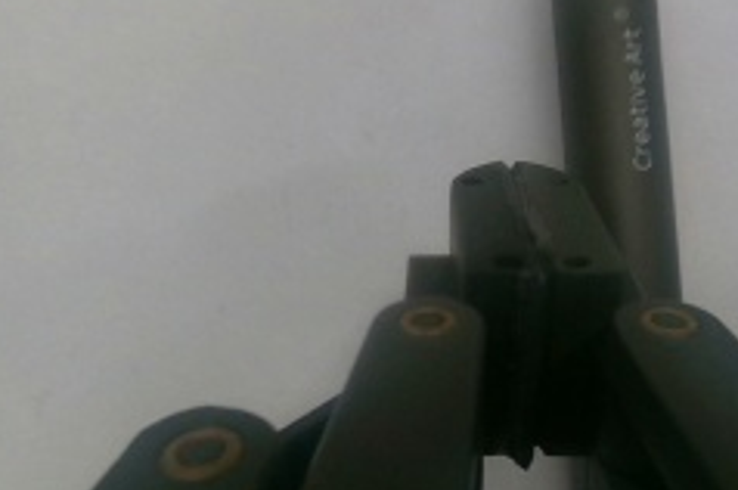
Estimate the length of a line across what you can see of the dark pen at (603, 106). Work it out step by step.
Real span ≈ 1.7 cm
Edge pixels: (564, 110), (663, 101)
Span in the image = sqrt((663 - 564)^2 + (110 - 101)^2) = 99 px
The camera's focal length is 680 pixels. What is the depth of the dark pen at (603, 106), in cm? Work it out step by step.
Depth = focal length * real span / span in the image = 680 * 1.7 / 99 = 11.7 cm
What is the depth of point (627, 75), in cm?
11.7
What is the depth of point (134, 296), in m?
0.124
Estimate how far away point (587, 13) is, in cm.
11.9
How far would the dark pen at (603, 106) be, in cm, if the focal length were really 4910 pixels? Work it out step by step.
Depth = focal length * real span / span in the image = 4910 * 1.7 / 99 = 84.3 cm
